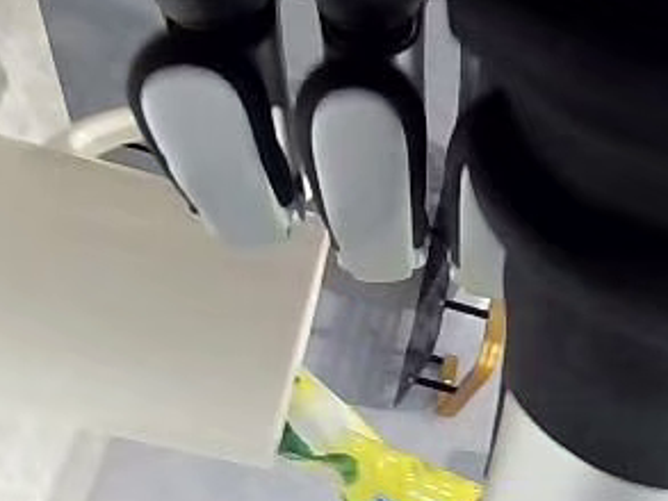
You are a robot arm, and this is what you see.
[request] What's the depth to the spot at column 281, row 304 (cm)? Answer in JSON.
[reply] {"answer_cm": 19}
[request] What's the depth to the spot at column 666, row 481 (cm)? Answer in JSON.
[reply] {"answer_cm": 10}
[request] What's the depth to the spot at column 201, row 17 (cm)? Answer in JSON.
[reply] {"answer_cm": 10}
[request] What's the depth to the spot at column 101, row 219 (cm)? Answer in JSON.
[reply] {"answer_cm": 20}
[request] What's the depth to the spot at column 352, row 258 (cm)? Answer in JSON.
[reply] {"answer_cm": 12}
